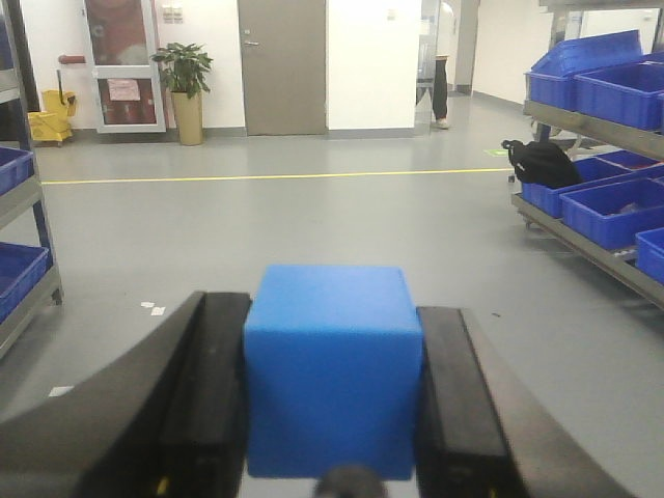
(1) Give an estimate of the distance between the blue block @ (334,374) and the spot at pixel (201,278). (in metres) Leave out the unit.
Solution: 2.33
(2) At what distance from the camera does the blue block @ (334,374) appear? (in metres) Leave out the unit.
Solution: 0.09
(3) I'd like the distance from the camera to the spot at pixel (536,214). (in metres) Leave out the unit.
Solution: 2.57
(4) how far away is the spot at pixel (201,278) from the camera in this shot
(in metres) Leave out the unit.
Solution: 2.35
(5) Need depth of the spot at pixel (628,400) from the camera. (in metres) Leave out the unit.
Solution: 1.57
